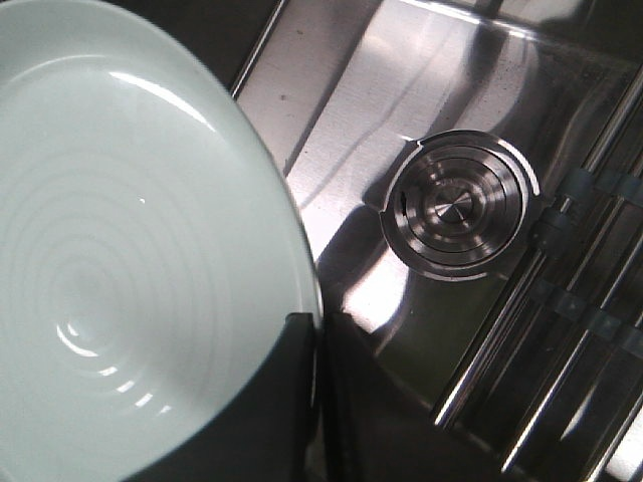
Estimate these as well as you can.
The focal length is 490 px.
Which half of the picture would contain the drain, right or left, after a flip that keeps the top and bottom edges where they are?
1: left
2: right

1

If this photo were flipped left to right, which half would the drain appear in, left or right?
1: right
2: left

2

